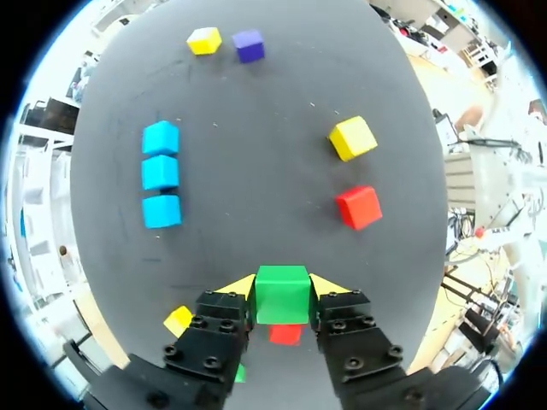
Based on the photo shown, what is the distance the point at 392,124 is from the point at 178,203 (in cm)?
26.6

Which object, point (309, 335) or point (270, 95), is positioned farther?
point (309, 335)

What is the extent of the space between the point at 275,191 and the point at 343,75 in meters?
0.17

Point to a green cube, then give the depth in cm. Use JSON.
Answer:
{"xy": [282, 300], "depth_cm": 9.5}

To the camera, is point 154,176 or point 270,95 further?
point 270,95

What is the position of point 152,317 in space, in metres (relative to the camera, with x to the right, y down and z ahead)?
(-0.200, 0.168, 0.185)

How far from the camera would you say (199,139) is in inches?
6.68

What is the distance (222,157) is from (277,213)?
8.0 cm

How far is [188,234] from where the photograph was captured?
0.582ft

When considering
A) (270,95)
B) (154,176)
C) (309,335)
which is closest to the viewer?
(154,176)

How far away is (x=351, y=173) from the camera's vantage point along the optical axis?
0.576ft

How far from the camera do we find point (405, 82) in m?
0.17

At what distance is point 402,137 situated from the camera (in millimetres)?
173

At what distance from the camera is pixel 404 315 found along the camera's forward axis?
19.2 centimetres

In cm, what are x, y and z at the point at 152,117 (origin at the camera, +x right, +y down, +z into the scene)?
(-16.7, -11.8, 16.5)

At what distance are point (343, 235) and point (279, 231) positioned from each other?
2.62 inches

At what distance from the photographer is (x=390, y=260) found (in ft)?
0.60

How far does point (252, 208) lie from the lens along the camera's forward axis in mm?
176
